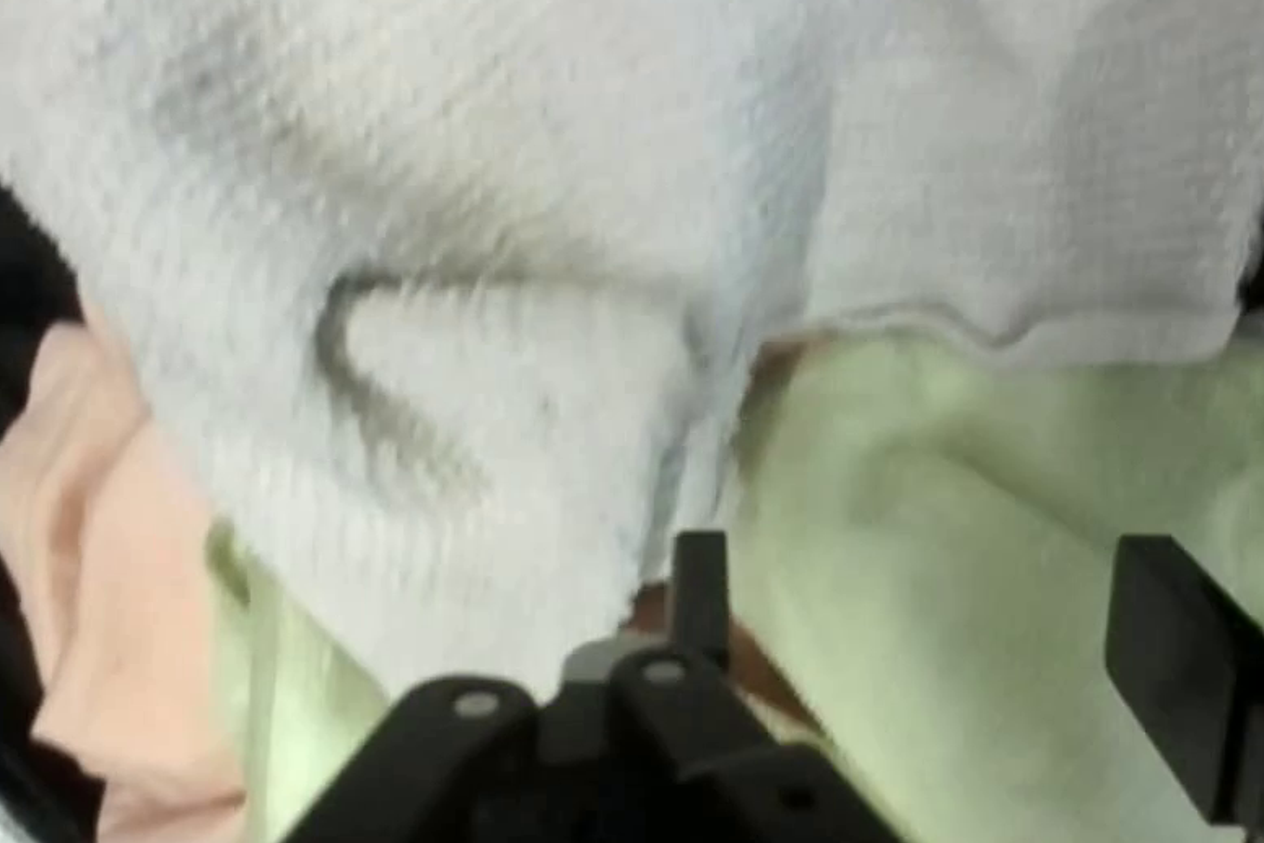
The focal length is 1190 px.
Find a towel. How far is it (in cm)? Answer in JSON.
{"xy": [475, 129], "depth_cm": 20.4}
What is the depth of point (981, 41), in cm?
22.0
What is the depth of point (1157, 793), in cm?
21.3
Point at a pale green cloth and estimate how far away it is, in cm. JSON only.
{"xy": [952, 479], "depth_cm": 23.2}
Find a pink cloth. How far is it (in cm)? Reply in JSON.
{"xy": [135, 633], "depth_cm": 23.8}
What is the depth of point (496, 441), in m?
0.188
